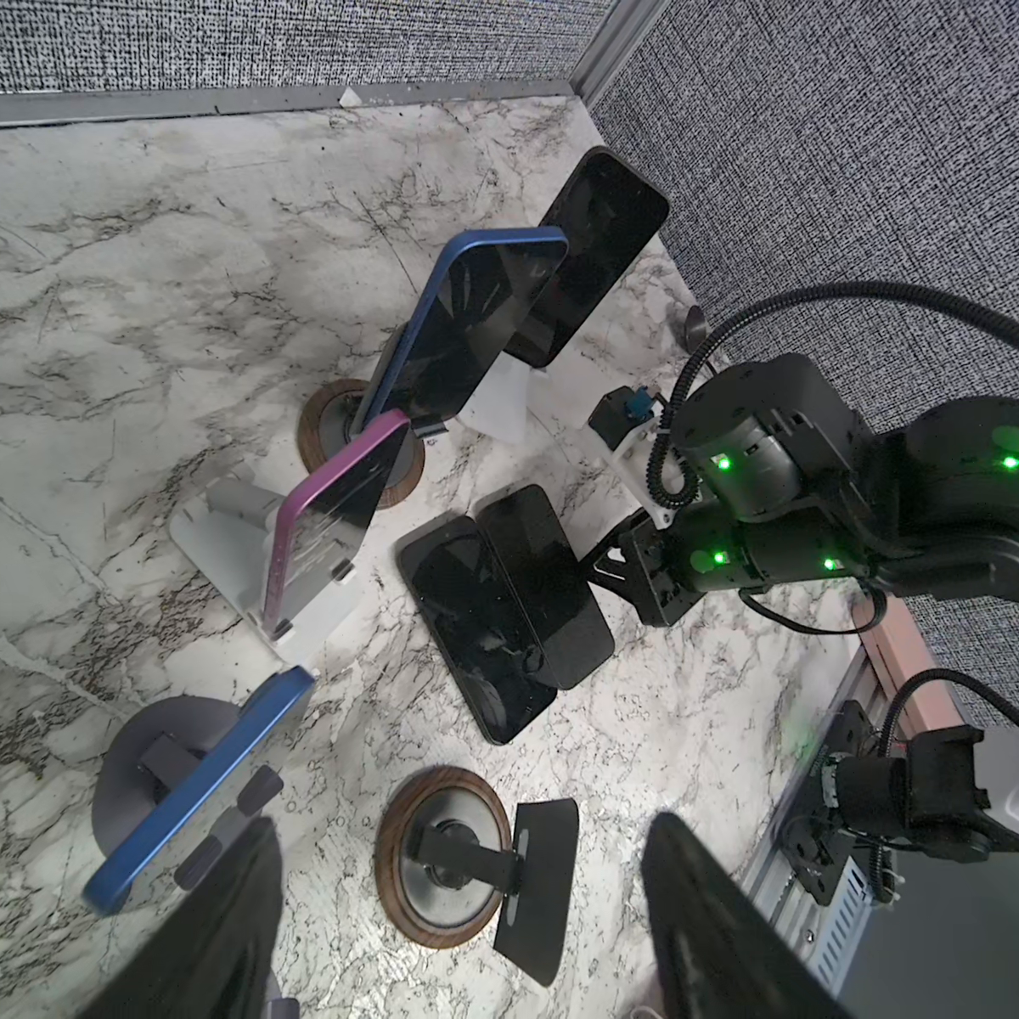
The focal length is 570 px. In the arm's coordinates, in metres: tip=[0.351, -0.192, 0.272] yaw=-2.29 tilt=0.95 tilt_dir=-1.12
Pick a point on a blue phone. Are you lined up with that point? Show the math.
Blue phone: at (201, 789)
Going straight down, the gripper lands at: (218, 794)
Error right in the picture ~ -0.031 m
Error up in the picture ~ 0.008 m
Picture right, in the arm's axes = (cos(yaw), sin(yaw)) = (cos(-2.29), sin(-2.29)) = (-0.659, -0.752)
Picture up, in the arm's axes = (-sin(yaw), cos(yaw)) = (0.752, -0.659)
Move = error right * picture right + error up * picture up = -0.031 * (-0.659, -0.752) + 0.008 * (0.752, -0.659) = (0.026, 0.018) m
New position = tip + move = (0.351, -0.192) + (0.026, 0.018) = (0.377, -0.174) m
Distance to move = sqrt(0.026**2 + 0.018**2) = 0.032 m
Lined up (within 0.02 m)? 0.032 >= 0.02, so no
